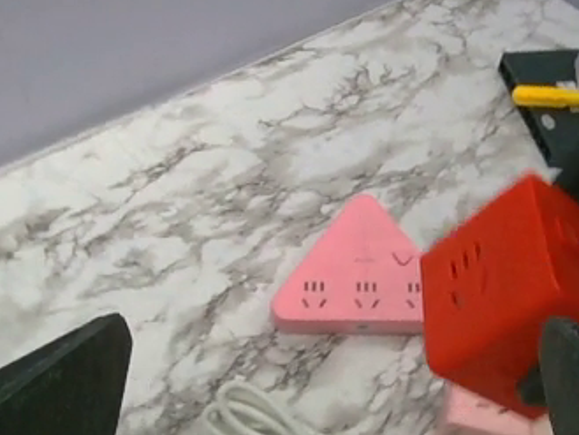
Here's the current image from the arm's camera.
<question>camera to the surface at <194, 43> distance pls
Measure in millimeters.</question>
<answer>around 734 millimeters</answer>
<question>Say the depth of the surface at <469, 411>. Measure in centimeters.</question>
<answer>around 45.6 centimeters</answer>
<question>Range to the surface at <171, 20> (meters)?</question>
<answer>around 0.698 meters</answer>
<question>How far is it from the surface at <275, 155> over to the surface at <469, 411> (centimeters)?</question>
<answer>around 33.4 centimeters</answer>
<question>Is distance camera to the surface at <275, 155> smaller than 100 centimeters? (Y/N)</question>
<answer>Y</answer>
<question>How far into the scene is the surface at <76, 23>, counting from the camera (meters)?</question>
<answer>around 0.639 meters</answer>
